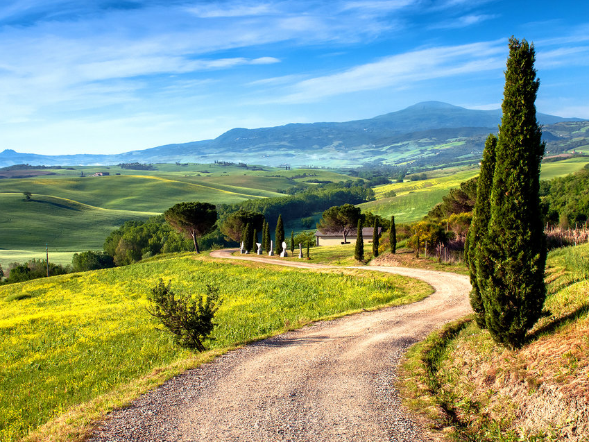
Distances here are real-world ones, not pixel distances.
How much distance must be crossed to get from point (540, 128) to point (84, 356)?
865 inches

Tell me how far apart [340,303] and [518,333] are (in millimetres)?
14642

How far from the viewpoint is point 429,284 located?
3034cm

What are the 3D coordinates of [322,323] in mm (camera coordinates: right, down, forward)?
(1293, 4809, 20436)

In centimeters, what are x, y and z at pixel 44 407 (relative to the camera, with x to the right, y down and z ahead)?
(-873, 651, 1481)

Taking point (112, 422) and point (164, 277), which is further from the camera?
point (164, 277)

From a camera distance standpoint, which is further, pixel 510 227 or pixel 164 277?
pixel 164 277

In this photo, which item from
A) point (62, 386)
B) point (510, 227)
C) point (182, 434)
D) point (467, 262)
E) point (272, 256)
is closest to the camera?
point (182, 434)

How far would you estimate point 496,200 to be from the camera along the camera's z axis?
13266mm

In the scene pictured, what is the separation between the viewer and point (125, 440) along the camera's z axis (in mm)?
9596

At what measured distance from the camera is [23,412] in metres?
14.5

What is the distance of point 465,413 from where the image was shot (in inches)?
432

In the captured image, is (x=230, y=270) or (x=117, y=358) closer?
(x=117, y=358)

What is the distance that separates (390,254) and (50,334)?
34.0 m

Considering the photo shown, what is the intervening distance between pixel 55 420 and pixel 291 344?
8.36 metres

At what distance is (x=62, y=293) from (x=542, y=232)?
48.3m

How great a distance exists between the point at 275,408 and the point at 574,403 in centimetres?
668

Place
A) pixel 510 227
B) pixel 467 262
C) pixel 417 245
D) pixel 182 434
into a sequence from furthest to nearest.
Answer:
pixel 417 245 > pixel 467 262 > pixel 510 227 > pixel 182 434

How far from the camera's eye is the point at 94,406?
11668mm

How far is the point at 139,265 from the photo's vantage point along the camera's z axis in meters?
62.4

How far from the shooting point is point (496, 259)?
13221mm

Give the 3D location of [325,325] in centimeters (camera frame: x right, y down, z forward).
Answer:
(142, 481, 1991)

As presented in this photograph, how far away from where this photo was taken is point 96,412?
36.3 ft
